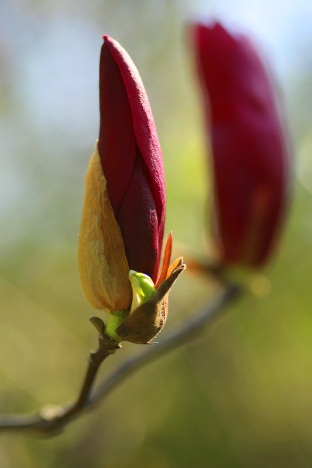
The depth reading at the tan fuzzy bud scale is 14.6 centimeters.
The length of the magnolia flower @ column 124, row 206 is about 5.6 centimeters.
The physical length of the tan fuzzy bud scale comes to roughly 3.2 centimeters.
